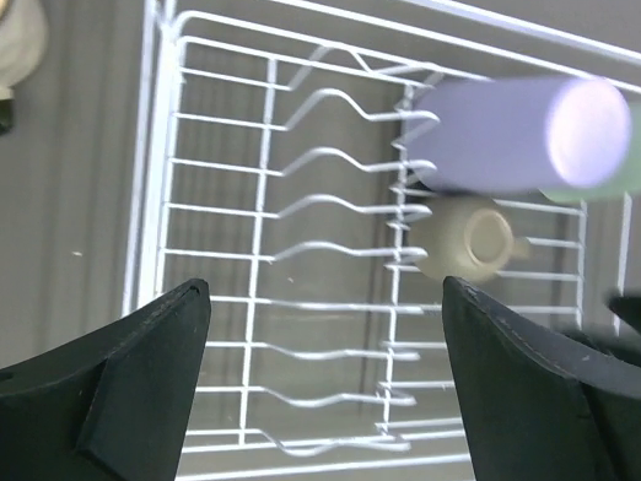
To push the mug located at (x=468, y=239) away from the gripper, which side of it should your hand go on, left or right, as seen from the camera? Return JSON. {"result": "left"}
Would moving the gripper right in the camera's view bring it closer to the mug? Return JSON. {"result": "yes"}
